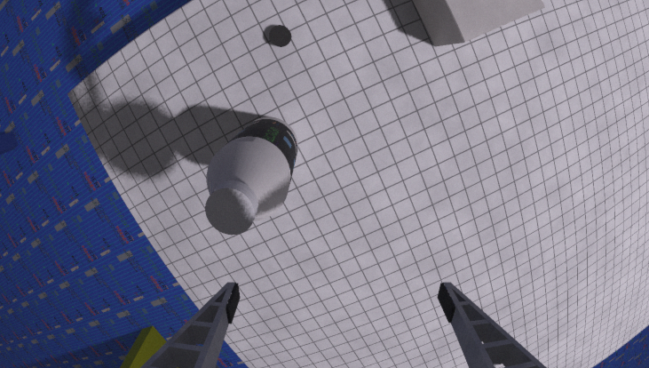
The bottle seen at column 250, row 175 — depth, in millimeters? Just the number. 212
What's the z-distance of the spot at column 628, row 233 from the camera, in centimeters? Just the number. 40.7
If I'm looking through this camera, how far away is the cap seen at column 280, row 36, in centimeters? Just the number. 30.3
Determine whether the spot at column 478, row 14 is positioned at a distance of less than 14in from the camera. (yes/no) Yes
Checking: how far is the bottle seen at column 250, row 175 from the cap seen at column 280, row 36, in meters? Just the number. 0.164
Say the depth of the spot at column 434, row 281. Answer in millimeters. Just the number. 415
